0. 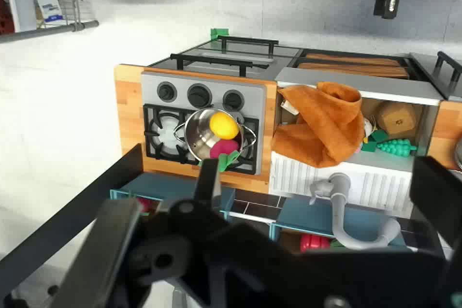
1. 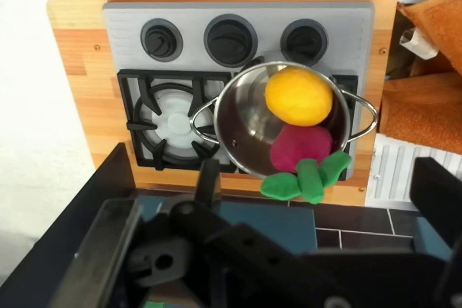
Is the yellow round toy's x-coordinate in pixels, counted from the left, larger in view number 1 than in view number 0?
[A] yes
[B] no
A
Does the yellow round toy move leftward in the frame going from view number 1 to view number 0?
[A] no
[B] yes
B
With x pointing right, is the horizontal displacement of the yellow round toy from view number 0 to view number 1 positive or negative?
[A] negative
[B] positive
B
